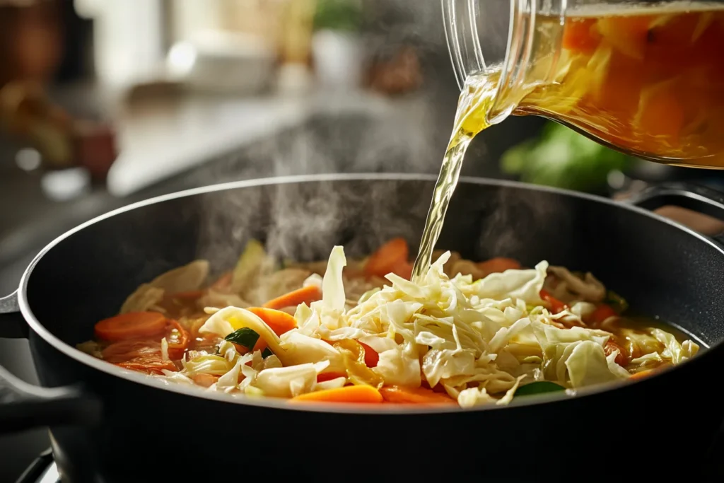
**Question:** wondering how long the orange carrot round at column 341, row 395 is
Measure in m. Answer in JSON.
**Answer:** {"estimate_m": 0.033}

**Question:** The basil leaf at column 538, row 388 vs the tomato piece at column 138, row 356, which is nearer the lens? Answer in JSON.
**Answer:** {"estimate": "basil leaf"}

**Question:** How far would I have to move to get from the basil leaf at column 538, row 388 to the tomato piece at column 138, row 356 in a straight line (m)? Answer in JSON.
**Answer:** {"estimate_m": 0.178}

